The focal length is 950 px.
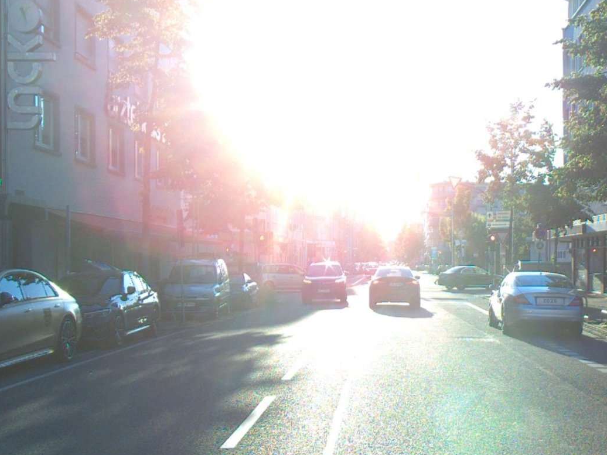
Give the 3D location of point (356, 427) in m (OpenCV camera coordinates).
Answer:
(0.48, 1.74, 8.56)

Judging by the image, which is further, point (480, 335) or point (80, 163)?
point (80, 163)

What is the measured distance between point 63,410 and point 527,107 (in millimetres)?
37156

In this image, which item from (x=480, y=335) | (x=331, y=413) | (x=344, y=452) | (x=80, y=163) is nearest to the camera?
(x=344, y=452)

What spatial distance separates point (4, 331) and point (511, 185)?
33702 millimetres

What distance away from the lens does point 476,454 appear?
7374 millimetres

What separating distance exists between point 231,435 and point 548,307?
13328 millimetres

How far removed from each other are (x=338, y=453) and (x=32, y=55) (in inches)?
767

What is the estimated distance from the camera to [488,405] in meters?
9.85

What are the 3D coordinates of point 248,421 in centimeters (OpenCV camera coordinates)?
(-53, 178, 916)

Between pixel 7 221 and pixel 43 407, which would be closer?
pixel 43 407

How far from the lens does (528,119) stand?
146 ft

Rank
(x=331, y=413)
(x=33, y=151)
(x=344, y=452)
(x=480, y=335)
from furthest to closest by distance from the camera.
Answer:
(x=33, y=151) → (x=480, y=335) → (x=331, y=413) → (x=344, y=452)

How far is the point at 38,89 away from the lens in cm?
2469

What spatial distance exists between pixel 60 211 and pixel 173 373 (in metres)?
15.8

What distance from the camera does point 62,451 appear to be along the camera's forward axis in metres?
7.95

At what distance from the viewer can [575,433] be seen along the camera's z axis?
830 cm

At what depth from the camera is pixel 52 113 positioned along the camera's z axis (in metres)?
28.8

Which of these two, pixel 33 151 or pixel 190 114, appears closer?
pixel 190 114

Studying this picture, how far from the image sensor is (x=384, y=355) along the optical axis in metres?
15.1

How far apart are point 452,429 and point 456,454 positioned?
3.78ft

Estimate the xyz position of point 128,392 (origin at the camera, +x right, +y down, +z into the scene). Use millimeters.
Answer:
(-2114, 1904, 11698)

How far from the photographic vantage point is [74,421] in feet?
31.3
